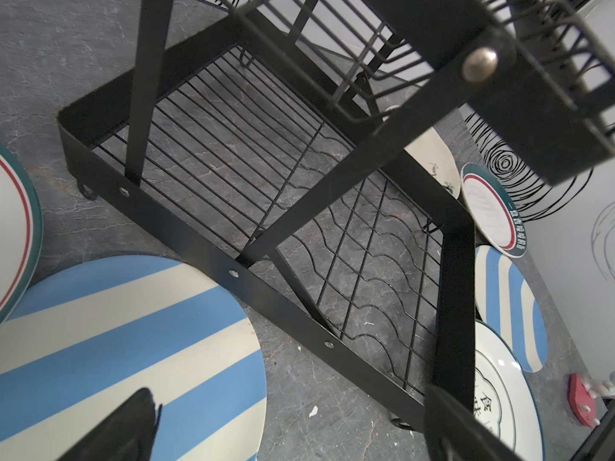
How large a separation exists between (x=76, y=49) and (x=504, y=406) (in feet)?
2.130

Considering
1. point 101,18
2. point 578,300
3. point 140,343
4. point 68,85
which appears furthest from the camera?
point 578,300

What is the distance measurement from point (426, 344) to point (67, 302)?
0.358 m

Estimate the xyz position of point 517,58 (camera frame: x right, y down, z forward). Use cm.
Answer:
(5.9, -4.5, 8.6)

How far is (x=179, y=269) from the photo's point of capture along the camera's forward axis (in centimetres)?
25.1

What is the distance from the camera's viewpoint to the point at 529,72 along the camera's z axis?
87 mm

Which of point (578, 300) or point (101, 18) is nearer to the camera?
point (101, 18)

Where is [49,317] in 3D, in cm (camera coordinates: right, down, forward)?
(-18.3, 5.8, 19.2)

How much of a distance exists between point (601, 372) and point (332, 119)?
701 mm

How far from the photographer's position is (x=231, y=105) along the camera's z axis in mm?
356

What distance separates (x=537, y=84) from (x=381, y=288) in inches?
11.05

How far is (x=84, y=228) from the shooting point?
225 mm

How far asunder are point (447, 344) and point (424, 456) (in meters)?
0.113

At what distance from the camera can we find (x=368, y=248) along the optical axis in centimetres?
36.1

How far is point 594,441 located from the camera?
1.639 ft

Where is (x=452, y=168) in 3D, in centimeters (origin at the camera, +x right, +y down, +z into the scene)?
(28.1, -11.2, 58.2)

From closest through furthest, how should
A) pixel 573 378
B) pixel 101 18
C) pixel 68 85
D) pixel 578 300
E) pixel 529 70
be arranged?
pixel 529 70 < pixel 68 85 < pixel 101 18 < pixel 573 378 < pixel 578 300

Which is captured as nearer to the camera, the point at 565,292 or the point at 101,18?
the point at 101,18

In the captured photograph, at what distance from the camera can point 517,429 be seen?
39.6 cm

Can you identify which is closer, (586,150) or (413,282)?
(586,150)

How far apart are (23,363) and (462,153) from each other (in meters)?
0.776

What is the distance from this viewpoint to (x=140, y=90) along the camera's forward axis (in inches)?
5.37

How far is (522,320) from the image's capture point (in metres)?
0.520
